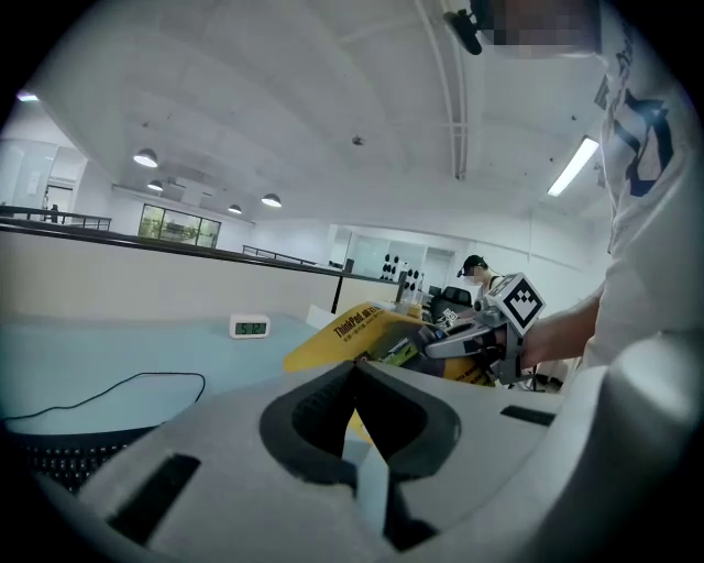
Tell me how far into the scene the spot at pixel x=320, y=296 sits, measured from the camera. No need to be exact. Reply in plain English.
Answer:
Somewhere near 110 centimeters.
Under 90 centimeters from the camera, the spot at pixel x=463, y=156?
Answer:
no
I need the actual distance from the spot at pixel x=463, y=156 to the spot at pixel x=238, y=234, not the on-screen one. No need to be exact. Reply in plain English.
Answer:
Estimated: 726 centimeters.
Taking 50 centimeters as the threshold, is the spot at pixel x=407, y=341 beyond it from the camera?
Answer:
no
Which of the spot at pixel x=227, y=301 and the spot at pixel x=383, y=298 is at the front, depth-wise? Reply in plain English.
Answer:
The spot at pixel x=227, y=301 is closest.
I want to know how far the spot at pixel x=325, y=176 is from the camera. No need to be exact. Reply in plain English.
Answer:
Somewhere near 437 centimeters.
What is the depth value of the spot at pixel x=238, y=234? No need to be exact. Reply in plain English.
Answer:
568 centimeters.
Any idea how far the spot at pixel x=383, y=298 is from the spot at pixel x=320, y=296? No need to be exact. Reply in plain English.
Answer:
Straight line: 130 centimeters.
